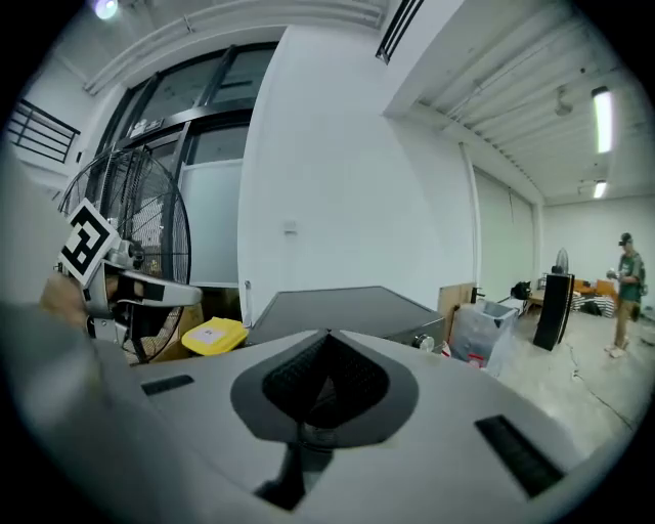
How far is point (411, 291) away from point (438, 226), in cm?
About 68.1 cm, straight-line.
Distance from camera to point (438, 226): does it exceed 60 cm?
yes
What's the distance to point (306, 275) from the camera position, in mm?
Point (306, 275) sits about 1099 mm away.
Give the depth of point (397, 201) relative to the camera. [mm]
I'd say 1213 mm.
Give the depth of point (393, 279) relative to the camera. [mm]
Roughly 1226 mm.
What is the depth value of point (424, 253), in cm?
Estimated at 128.1 cm.
